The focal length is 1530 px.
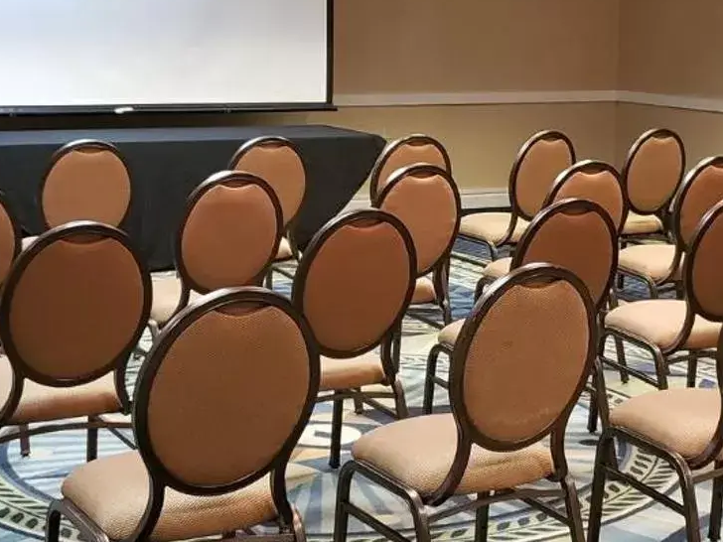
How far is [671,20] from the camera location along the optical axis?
1132 cm

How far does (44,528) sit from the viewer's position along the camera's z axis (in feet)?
15.0

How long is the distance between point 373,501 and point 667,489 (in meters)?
0.94

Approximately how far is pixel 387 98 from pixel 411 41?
46 centimetres

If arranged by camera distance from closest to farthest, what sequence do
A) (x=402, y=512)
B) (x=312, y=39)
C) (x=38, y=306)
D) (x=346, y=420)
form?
(x=38, y=306) < (x=402, y=512) < (x=346, y=420) < (x=312, y=39)

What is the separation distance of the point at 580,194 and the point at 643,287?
1.98 metres

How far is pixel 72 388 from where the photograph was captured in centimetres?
434

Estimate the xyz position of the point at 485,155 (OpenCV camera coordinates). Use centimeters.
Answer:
(93, -87, 1143)

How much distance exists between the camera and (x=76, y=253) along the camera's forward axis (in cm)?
407

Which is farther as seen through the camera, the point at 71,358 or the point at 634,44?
the point at 634,44

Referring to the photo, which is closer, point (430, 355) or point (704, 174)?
point (430, 355)

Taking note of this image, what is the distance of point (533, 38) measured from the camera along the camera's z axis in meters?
11.5

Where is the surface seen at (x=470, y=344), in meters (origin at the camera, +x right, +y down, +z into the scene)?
(0.25, 0.17, 3.49)

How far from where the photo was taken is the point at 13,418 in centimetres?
426

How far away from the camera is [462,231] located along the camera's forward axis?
725 cm

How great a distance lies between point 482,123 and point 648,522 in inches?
275

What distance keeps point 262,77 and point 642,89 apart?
323 centimetres

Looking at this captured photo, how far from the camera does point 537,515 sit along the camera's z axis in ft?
15.5

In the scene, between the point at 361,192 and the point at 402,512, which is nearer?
the point at 402,512

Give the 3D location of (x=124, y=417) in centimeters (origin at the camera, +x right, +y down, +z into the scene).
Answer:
(-70, 43, 471)

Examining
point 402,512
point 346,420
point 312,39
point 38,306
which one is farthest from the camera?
point 312,39

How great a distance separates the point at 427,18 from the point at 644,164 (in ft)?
13.0

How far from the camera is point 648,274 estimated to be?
6350mm
